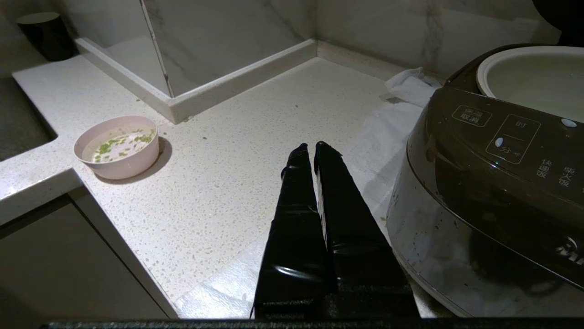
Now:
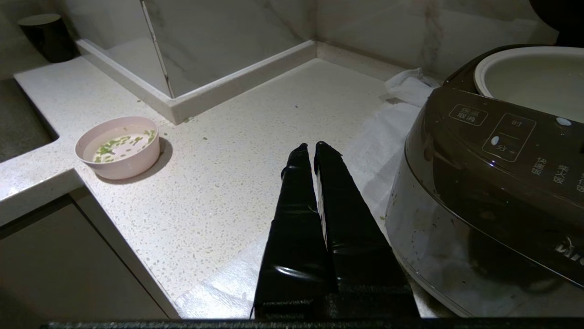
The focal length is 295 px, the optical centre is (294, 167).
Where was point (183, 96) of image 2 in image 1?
[183, 95]
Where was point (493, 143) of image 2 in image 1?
[497, 145]
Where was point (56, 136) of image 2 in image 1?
[55, 135]
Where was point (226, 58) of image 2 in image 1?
[226, 57]
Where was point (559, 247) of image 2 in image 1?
[564, 251]
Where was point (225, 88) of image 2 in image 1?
[224, 87]
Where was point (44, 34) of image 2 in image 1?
[42, 32]
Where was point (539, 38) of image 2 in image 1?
[540, 37]
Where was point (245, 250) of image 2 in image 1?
[245, 251]
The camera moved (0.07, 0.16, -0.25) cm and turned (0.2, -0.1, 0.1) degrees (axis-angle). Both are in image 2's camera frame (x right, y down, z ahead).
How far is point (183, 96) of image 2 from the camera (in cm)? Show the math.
Match in image 1: (183, 95)
Lens distortion: small
Corrected for the turn = (183, 95) rotated by (-0.2, 0.1, -0.1) degrees = (184, 96)
Shift in x = 184 − 183 = 1 px, too small to triangulate
Depth ≈ 55.1 cm
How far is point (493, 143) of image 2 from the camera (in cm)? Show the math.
Match in image 1: (497, 145)
Lens distortion: small
Corrected for the turn = (497, 145) rotated by (-0.2, 0.1, -0.1) degrees = (498, 146)
Shift in x = 498 − 493 = 5 px, too small to triangulate
Depth ≈ 18.7 cm
